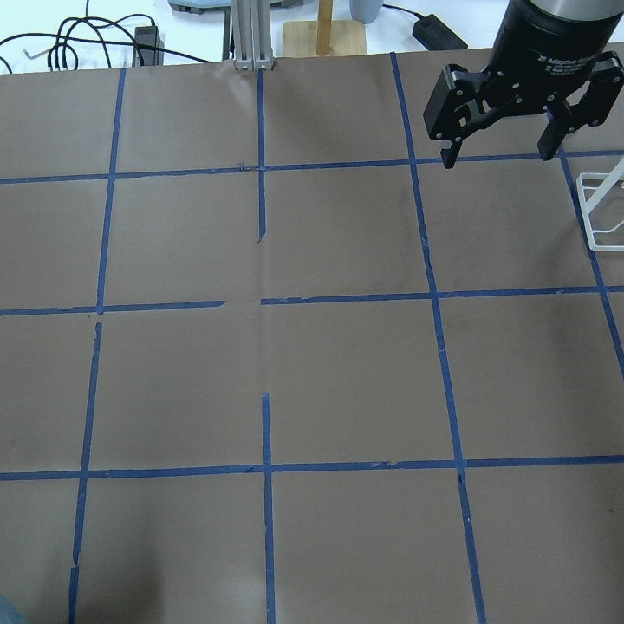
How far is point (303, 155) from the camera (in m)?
0.987
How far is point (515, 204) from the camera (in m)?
0.930
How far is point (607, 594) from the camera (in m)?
0.710
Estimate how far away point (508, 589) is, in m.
0.715
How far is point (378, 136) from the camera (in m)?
0.994
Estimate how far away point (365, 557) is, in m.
0.736
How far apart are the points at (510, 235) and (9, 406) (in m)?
0.764
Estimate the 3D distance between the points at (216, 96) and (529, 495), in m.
0.784
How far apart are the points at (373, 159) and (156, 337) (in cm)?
45.0
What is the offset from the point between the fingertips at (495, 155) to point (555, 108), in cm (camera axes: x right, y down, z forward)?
1.9, -1.9, -7.6
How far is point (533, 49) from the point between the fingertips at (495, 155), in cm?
15.2
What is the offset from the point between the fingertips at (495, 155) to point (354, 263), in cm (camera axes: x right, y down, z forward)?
-7.6, 7.5, 33.3
